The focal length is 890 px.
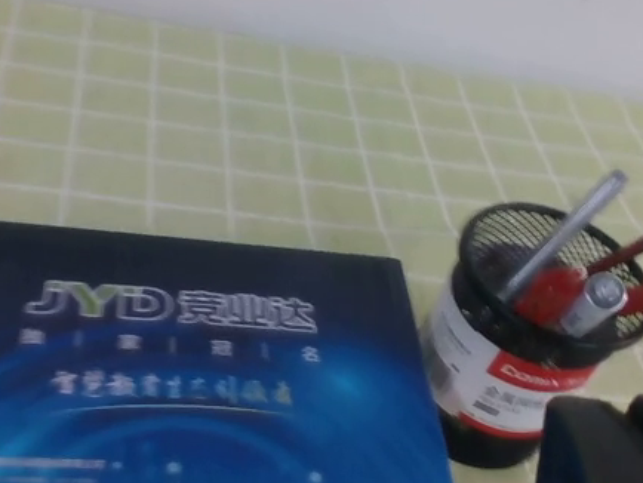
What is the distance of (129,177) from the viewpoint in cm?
53.2

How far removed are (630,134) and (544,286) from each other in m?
0.39

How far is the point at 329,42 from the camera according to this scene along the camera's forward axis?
0.70 meters

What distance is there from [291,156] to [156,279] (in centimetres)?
21.9

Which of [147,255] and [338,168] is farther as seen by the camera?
[338,168]

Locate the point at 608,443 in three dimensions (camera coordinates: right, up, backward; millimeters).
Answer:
(31, -22, -99)

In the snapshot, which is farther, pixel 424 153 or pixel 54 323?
pixel 424 153

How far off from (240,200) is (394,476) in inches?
9.53

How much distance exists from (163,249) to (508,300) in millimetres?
153

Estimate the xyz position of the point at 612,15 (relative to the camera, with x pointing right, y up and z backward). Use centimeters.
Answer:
(22.4, 17.4, -71.9)

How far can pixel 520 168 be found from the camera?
648mm

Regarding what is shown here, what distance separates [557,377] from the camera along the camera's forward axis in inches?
15.45

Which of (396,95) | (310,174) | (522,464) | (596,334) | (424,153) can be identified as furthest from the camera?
(396,95)

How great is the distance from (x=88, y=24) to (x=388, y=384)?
0.39 metres

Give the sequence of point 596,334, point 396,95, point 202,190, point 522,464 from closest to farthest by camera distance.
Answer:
point 596,334 < point 522,464 < point 202,190 < point 396,95

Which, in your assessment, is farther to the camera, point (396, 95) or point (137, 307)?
point (396, 95)

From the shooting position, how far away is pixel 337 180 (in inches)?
22.90

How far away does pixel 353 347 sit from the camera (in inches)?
15.23

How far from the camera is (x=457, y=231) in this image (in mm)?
573

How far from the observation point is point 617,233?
0.62m

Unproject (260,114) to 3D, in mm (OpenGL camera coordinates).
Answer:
(-42, 87, -614)

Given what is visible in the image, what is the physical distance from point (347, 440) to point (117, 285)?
0.12m

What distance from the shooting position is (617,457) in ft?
0.31
